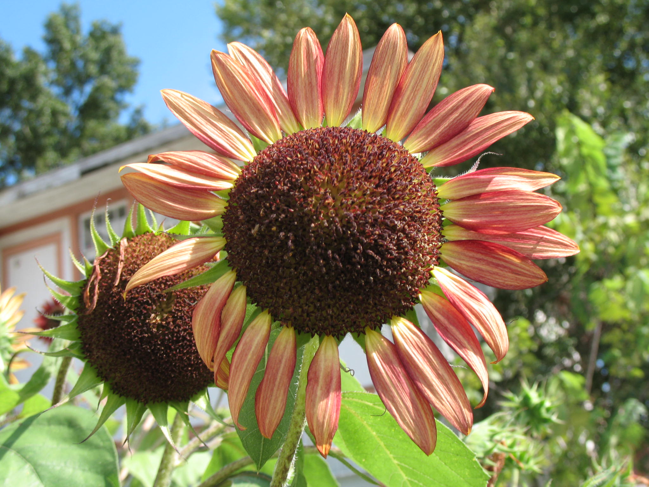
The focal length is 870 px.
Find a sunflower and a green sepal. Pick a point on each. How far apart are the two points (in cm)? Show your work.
Sunflower: at (348, 226), depth ≈ 34.3 cm
Green sepal: at (204, 276), depth ≈ 35.4 cm
Difference in the image plane ≈ 6.1 cm
Depth difference = 35.4 − 34.3 = 1.1 cm
Straight-line distance = √(difference in the image plane² + depth difference²) = √(6.1² + 1.1²) = 6.2 cm
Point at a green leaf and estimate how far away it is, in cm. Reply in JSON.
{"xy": [250, 419], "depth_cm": 34.1}
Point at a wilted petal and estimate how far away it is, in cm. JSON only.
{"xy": [521, 240], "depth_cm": 34.4}
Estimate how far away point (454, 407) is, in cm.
32.0
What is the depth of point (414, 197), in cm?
35.7
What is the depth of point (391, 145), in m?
0.366
